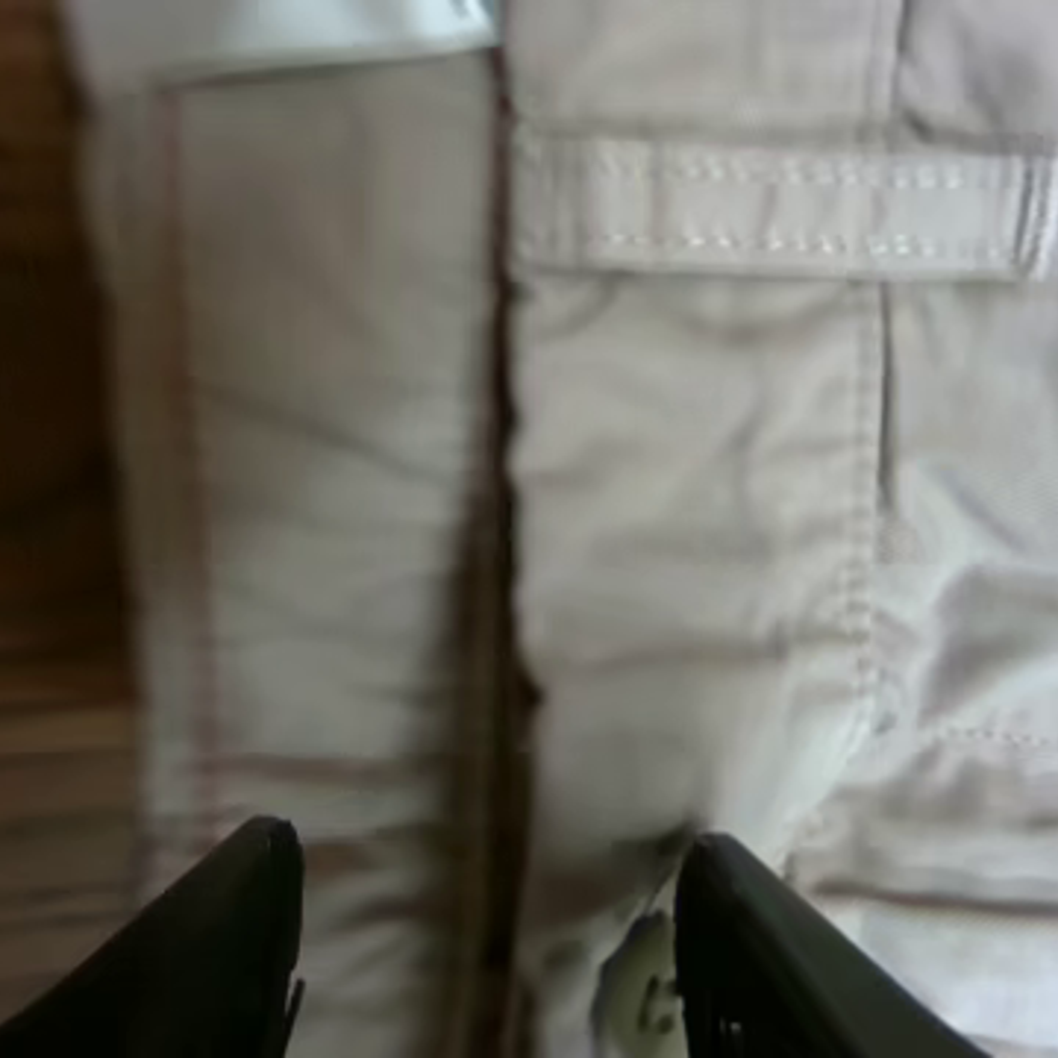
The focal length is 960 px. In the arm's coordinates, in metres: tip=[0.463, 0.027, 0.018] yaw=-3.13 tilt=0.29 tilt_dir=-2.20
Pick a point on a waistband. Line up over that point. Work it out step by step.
Waistband: at (324, 442)
Where the gripper would land: (450, 742)
Error right in the image ≈ -0.015 m
Error up in the image ≈ 0.039 m
Image right, in the arm's axes = (cos(yaw), sin(yaw)) = (cos(-3.13), sin(-3.13)) = (-1.000, -0.012)
Image up, in the arm's axes = (-sin(yaw), cos(yaw)) = (0.012, -1.000)
Move = error right * image right + error up * image up = -0.015 * (-1.000, -0.012) + 0.039 * (0.012, -1.000) = (0.015, -0.039) m
Target = tip + move = (0.463, 0.027) + (0.015, -0.039) = (0.478, -0.012) m
Length of the move = sqrt(0.015^2 + (-0.039)^2) = 0.042 m
Lined up before the move (within 0.02 m)? 0.042 >= 0.02, so no
